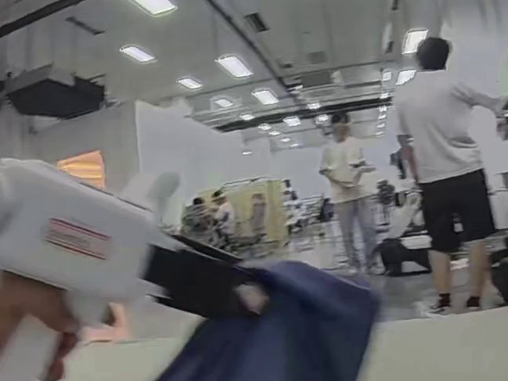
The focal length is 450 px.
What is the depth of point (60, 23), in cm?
696.5
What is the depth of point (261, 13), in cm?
821.0
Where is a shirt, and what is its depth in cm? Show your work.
Pixel: (432, 107)
Endpoints: (421, 183), (456, 80)
Size in the image = √((456 - 421)² + (183 - 80)²) = 109 px
Real size ≈ 65.6 cm
Depth = focal length × real size / size in the image = 450 × 65.6 / 109 = 270.8 cm
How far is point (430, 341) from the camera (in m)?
1.05
